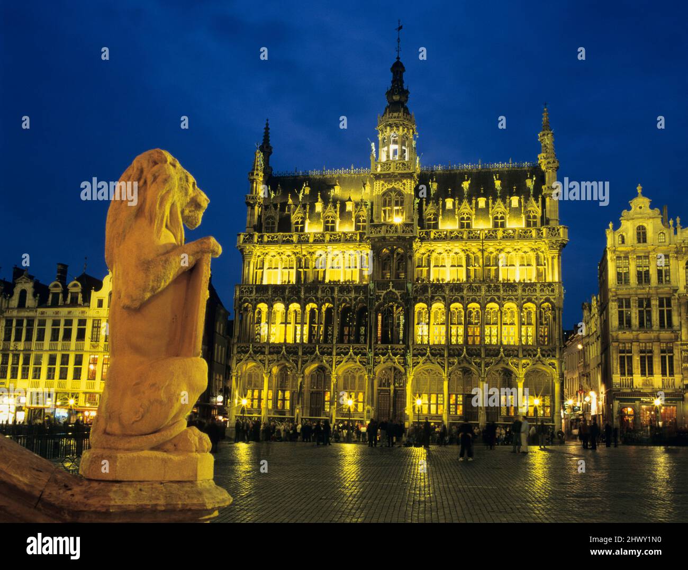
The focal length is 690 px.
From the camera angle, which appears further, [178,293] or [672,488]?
[672,488]

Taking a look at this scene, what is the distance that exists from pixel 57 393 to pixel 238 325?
16.3 metres

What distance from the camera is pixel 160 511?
5.32 meters

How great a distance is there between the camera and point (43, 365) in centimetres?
5966

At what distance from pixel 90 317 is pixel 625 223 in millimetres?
47045

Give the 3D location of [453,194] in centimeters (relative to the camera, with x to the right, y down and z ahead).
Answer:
(1005, -832, 6347)

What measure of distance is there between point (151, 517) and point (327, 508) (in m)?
7.50

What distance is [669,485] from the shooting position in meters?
17.7

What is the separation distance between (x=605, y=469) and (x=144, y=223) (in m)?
21.1

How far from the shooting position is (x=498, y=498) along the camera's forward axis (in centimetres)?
1437

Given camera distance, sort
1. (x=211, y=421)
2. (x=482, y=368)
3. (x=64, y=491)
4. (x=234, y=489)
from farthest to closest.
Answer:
(x=482, y=368), (x=211, y=421), (x=234, y=489), (x=64, y=491)

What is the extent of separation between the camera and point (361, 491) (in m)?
15.3

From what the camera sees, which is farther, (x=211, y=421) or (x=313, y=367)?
(x=313, y=367)

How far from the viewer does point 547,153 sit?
61.0m

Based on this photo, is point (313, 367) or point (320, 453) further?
point (313, 367)

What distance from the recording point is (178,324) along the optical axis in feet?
19.7

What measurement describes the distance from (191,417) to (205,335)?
832 inches

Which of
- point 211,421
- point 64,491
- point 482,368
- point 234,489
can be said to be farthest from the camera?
point 482,368

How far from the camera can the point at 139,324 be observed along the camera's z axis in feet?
19.3

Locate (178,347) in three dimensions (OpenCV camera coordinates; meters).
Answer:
(-1.43, 0.54, 5.96)

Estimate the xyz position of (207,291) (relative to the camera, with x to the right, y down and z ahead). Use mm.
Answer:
(-1203, 61, 6094)

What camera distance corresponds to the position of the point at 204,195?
6.59 metres

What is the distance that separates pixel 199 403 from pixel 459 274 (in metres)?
26.6
